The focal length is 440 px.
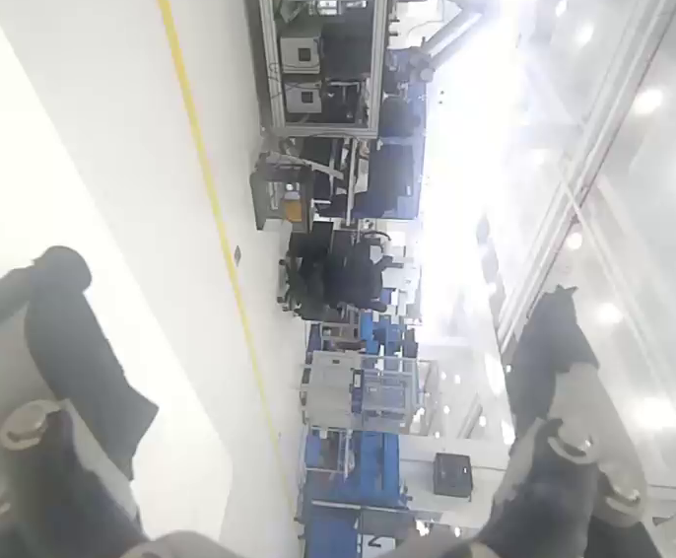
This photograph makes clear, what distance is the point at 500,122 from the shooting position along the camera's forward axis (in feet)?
20.156

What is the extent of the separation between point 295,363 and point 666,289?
431.8 cm

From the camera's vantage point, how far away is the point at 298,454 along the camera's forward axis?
6202 mm

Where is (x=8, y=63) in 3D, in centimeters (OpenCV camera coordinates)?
(-22.7, -14.8, 29.4)

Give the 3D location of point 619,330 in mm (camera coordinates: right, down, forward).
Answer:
(3447, 637, 5560)

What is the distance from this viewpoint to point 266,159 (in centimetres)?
342.6

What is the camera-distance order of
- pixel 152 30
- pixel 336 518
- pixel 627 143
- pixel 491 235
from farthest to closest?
pixel 491 235
pixel 336 518
pixel 627 143
pixel 152 30

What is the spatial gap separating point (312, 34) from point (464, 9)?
1.143m

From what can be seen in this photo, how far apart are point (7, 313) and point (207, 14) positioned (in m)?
2.686

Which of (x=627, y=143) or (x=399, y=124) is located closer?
(x=399, y=124)

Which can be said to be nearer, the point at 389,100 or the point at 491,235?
the point at 389,100

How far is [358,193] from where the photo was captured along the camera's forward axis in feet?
13.093

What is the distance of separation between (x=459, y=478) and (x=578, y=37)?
5975 millimetres

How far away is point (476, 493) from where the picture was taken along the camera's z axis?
596.6cm

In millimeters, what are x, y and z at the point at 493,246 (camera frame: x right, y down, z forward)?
(2407, -500, 6970)

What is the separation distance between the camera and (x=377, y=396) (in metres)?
5.983

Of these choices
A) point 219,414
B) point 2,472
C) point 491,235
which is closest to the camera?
point 2,472

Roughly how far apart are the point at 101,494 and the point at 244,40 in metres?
3.337

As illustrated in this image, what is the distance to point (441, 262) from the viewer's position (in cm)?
690.1

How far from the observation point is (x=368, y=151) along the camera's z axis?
3691 millimetres

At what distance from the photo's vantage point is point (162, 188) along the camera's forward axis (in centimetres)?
191.3

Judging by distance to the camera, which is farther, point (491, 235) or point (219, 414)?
point (491, 235)

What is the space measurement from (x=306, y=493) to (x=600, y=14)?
7.258 m
